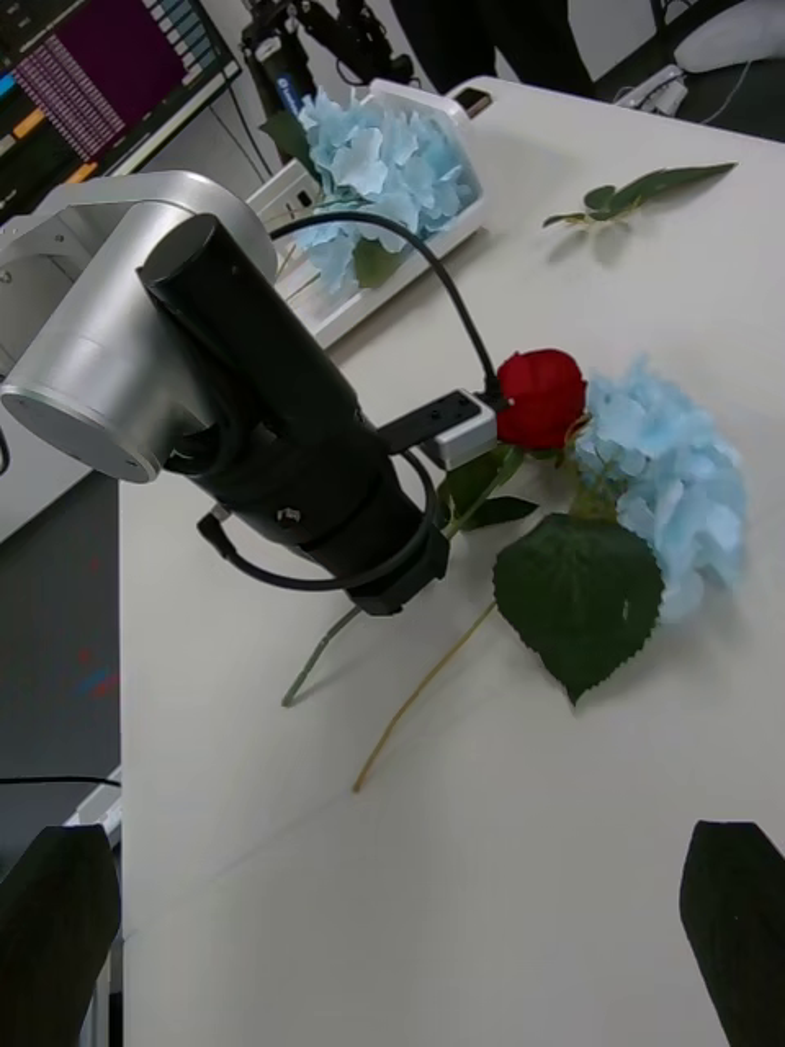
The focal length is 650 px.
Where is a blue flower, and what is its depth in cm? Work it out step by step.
Location: (664, 468)
Opposite edges: (607, 378), (729, 586)
Size in the image = √((729 - 607)² + (586 - 378)²) = 241 px
Physical size ≈ 13.0 cm
Distance = focal length · physical size / size in the image = 650 · 13.0 / 241 = 35.1 cm
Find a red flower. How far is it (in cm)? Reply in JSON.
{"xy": [538, 395], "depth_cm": 38.6}
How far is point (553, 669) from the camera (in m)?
0.355
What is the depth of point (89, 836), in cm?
9.9
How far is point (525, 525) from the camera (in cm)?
43.6
